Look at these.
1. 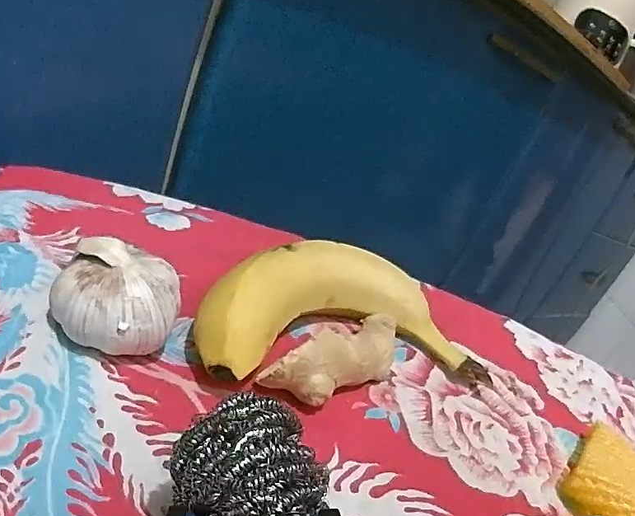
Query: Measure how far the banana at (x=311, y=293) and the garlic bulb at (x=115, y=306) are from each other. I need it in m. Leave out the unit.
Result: 0.097
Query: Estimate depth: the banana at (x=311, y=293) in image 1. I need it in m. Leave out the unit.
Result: 0.244
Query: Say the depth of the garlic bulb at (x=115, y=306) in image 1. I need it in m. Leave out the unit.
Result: 0.178
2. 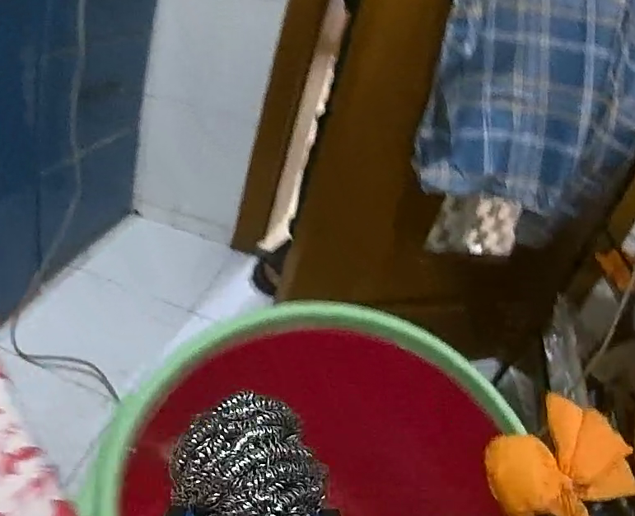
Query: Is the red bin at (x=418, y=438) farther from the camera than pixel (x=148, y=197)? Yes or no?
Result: no
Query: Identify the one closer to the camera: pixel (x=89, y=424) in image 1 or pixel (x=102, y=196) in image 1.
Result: pixel (x=89, y=424) in image 1
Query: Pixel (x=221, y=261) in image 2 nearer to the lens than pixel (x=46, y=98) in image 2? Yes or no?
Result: no
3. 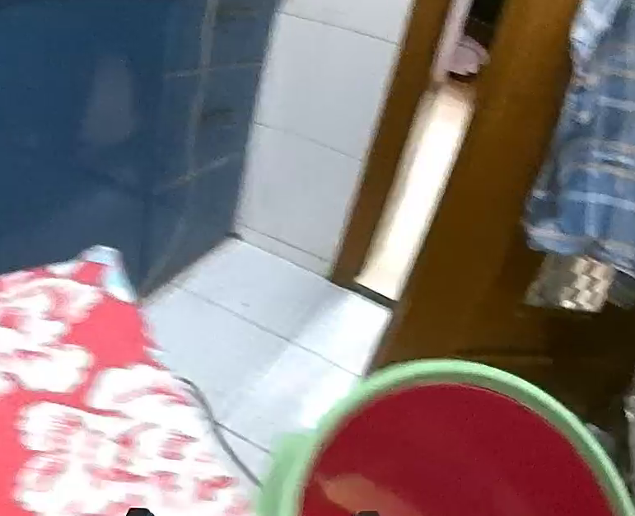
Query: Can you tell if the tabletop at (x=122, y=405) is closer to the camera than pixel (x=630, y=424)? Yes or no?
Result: yes
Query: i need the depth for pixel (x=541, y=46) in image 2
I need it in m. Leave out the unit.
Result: 0.616
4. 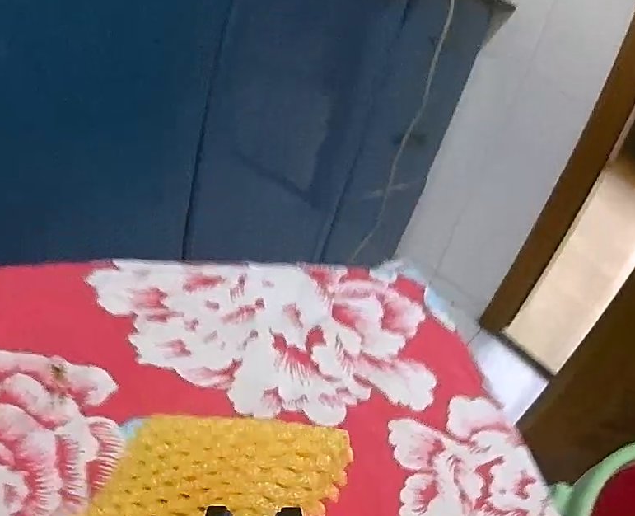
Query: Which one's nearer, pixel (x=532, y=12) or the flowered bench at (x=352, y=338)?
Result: flowered bench at (x=352, y=338)
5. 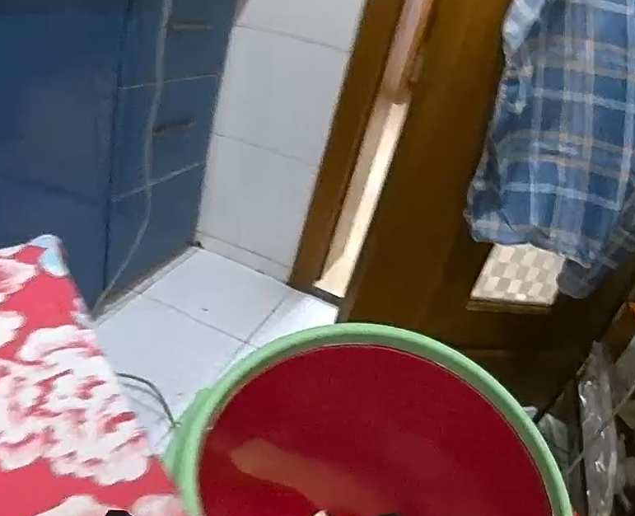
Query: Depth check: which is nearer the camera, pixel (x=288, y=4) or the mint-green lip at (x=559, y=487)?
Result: mint-green lip at (x=559, y=487)
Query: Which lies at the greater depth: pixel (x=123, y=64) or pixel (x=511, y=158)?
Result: pixel (x=123, y=64)
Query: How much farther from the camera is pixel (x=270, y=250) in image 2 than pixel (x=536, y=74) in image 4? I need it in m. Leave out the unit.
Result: 0.277
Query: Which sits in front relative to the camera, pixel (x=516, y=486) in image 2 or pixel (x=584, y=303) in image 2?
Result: pixel (x=516, y=486) in image 2
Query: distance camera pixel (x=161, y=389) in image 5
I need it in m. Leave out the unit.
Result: 0.936
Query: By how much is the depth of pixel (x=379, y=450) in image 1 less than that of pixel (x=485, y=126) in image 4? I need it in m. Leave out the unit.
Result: 0.950
